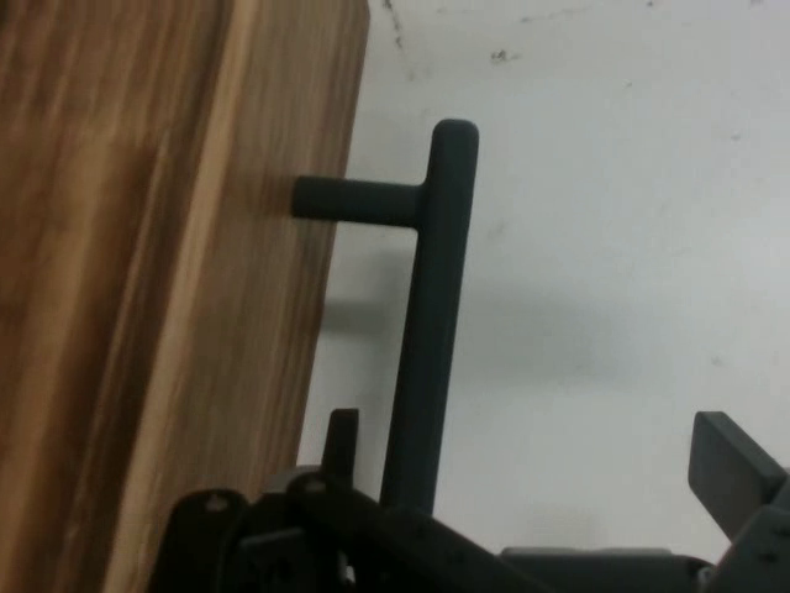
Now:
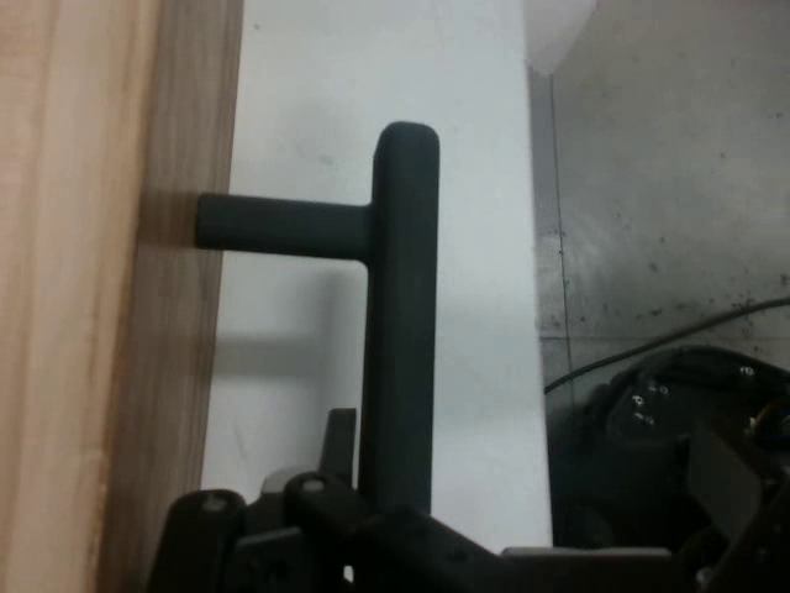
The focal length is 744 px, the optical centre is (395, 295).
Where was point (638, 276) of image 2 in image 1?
out of view
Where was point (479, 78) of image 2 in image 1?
out of view
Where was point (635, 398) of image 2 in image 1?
out of view
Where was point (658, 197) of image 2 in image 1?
out of view
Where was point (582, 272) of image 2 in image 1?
out of view
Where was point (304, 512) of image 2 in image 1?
on the gripper
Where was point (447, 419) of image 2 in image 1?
out of view
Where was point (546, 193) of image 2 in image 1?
out of view
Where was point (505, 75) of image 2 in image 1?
out of view
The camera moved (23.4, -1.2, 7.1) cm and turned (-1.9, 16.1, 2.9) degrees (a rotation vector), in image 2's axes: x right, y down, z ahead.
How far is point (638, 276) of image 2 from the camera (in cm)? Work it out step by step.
In image 1: out of view, so can't triangulate
Depth by eye ≈ 89.8 cm
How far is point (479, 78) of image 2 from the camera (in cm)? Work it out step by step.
In image 1: out of view, so can't triangulate
Depth by eye ≈ 26.7 cm
